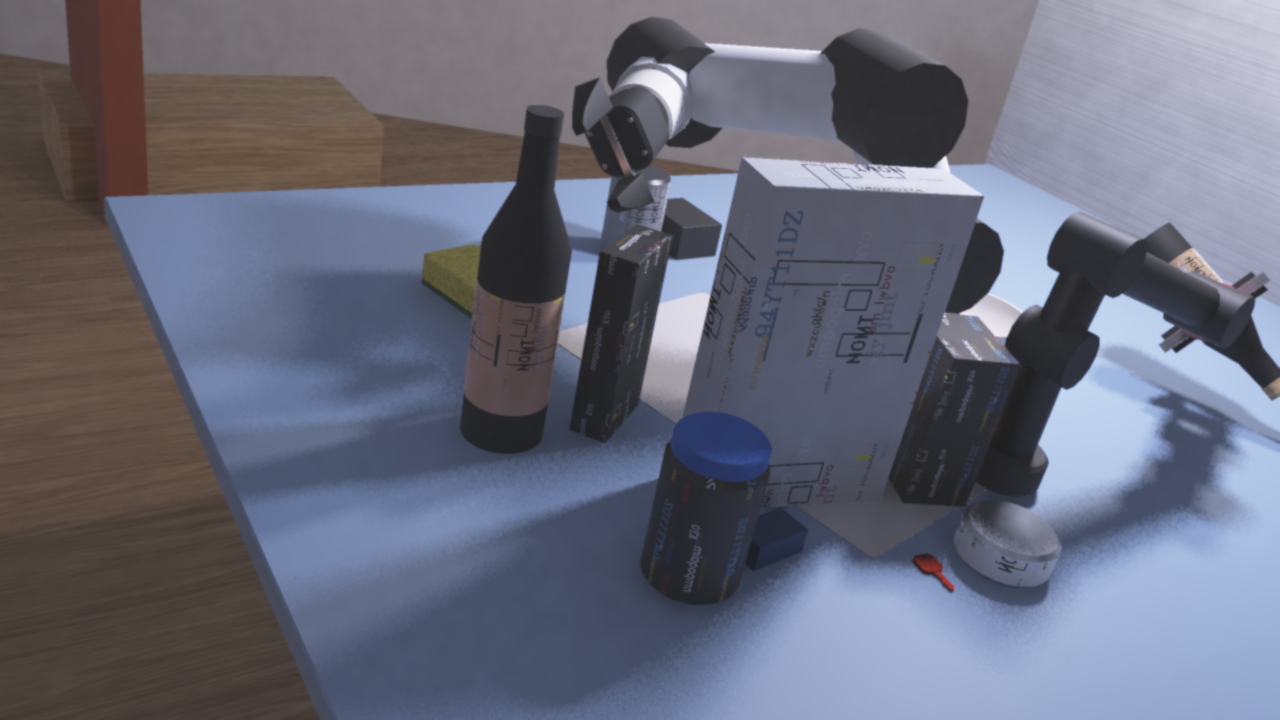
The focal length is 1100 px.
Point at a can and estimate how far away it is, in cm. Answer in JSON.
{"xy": [1007, 544], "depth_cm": 93.0}
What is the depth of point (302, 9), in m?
3.72
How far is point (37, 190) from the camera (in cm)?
287.7
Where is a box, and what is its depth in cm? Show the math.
Pixel: (953, 414)
Opposite edges: (925, 504), (986, 326)
Size in the image = √((986 − 925)² + (504 − 326)²) = 188 px
Physical size ≈ 17.2 cm
Distance = focal length × physical size ÷ size in the image = 1100 × 17.2 ÷ 188 = 100.6 cm
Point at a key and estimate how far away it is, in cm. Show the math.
Pixel: (932, 567)
Opposite edges: (918, 555), (953, 589)
Size in the image = √((953 − 918)² + (589 − 555)²) = 49 px
Physical size ≈ 4.1 cm
Distance = focal length × physical size ÷ size in the image = 1100 × 4.1 ÷ 49 = 92.0 cm
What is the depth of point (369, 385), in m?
1.04
